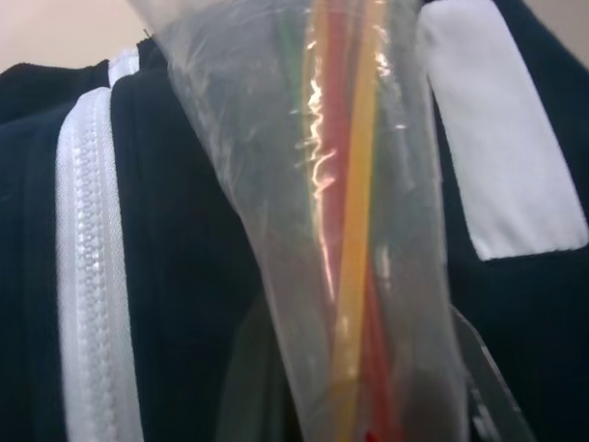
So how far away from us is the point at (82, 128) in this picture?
4.5 in
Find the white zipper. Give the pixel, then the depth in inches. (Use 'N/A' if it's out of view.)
(92, 279), 3.9 in
